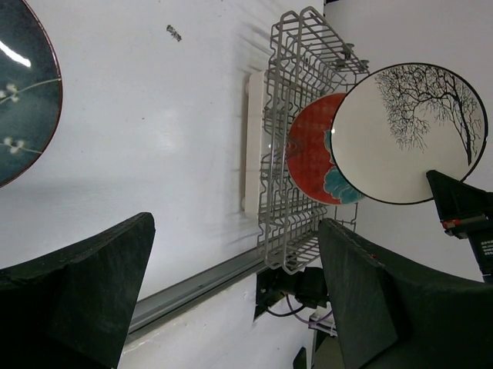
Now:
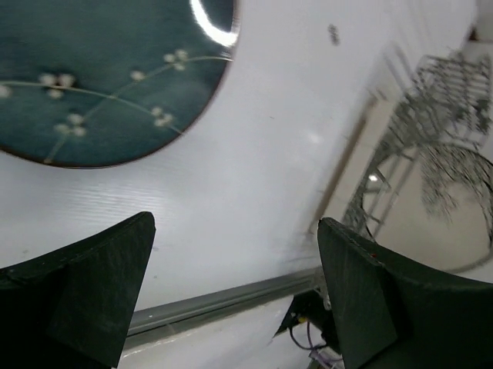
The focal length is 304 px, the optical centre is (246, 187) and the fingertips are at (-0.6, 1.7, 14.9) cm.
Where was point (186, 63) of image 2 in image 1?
[19, 94]
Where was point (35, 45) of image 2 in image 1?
out of view
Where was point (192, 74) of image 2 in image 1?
[31, 101]
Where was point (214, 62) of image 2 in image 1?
[47, 86]
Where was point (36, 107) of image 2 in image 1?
out of view
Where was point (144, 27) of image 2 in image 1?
out of view
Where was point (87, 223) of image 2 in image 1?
out of view
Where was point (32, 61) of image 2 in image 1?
out of view
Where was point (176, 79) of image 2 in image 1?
[16, 110]
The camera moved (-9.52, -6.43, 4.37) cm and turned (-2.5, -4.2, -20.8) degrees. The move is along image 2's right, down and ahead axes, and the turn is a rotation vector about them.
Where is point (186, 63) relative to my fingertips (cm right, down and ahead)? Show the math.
In image 1: (19, 94)
Lens distortion: small
With the camera's turn undone = (19, 94) rotated by (2.5, 4.2, 20.8) degrees = (95, 15)
Shift in x = 95 - 186 = -91 px
Pixels from centre = 95 - 246 = -151 px
Depth = (focal length * move right - pixels from centre * move ahead) / shift = (304 * (-9.52) - (-151) * 4.37) / (-91) = (-2894.08 - (-659.87)) / (-91) = -2234.21 / (-91) = 24.6 cm
Right of the camera = (x - centre x) * depth / focal length = (186 - 246) * 24.6 / 304 = -4.9 cm
Down from the camera = (y - centre y) * depth / focal length = (63 - 187) * 24.6 / 304 = -10.0 cm
Offset = (right, down, depth) - fingertips = (-4.9, -10.0, 24.6) - (-0.6, 1.7, 14.9) = (-4.3, -11.7, 9.7) cm
Between the fingers? no
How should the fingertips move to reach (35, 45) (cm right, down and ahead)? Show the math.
In image 1: out of view, so can't triangulate
Depth by eye ~ 17.6 cm
Right of the camera ~ -12.4 cm
Down from the camera ~ -8.3 cm
Offset = (right, down, depth) - fingertips = (-12.4, -8.3, 17.6) - (-0.6, 1.7, 14.9) = (-11.8, -10.0, 2.7) cm
Between the fingers? no
